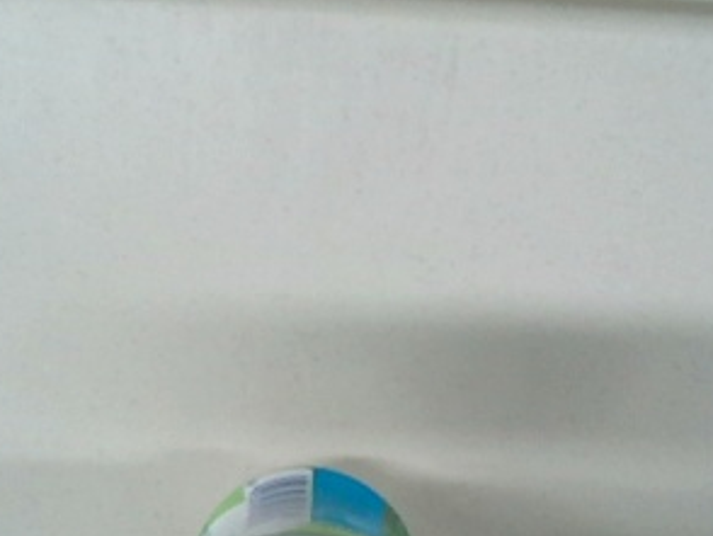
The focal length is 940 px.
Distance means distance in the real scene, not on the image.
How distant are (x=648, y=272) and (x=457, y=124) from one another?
62 mm

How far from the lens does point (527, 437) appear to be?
245 millimetres

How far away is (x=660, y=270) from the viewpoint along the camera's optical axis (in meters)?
0.240

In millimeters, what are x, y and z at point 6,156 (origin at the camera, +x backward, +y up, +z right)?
(-239, 28, -88)

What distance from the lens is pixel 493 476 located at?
0.806 ft

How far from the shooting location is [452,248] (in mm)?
240

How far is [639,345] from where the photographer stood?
0.793 feet

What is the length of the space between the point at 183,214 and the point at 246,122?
28 millimetres

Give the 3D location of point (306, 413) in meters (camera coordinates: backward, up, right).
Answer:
(-0.244, -0.038, -0.013)

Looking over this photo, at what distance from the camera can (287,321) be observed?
0.242 m

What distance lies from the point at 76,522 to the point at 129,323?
0.186ft

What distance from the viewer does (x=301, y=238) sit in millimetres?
240

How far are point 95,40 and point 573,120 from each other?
12.0 centimetres

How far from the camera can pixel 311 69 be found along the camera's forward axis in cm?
23.6

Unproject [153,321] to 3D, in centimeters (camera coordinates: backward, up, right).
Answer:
(-24.2, -1.4, -5.2)

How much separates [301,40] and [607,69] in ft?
0.250

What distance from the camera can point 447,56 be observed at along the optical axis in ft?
0.772

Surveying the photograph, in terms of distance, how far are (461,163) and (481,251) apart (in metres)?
0.023
